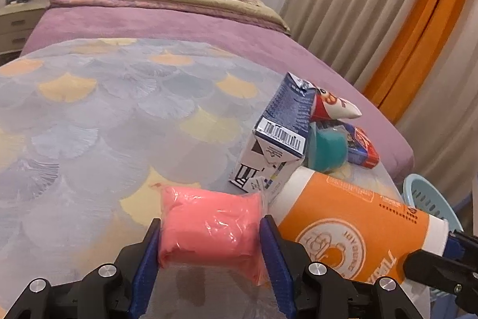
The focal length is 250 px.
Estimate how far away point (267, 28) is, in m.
1.665
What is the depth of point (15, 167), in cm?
13.3
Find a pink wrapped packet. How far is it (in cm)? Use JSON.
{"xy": [210, 227], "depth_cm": 10.6}
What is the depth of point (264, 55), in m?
1.086
